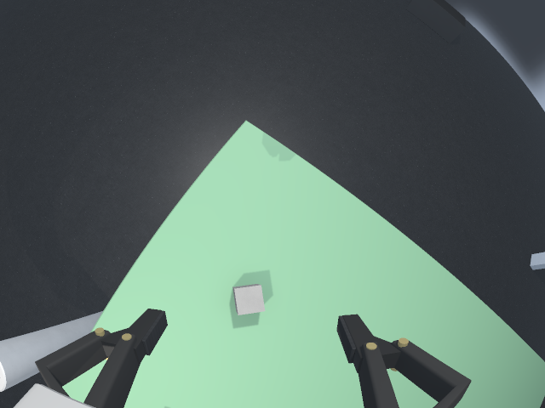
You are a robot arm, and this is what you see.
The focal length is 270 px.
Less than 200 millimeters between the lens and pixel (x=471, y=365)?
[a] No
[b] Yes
[a]
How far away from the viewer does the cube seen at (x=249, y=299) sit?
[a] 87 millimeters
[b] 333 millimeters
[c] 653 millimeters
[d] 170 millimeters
[b]
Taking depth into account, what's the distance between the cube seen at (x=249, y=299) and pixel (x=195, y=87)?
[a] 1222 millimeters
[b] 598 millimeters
[a]
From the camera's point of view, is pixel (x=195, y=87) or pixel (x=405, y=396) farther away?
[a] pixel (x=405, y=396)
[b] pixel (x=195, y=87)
[b]
